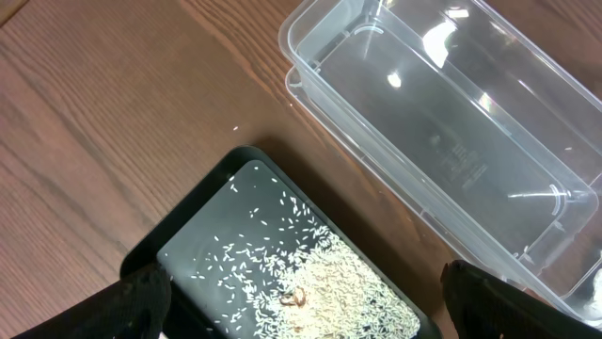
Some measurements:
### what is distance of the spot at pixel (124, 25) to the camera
Somewhere near 0.353m.

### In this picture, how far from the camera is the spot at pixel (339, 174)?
About 0.328m.

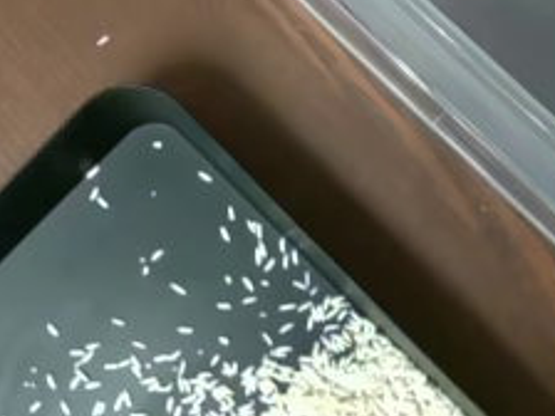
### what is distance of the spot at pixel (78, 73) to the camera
Somewhere near 0.334m.

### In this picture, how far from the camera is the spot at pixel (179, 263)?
About 0.326m.

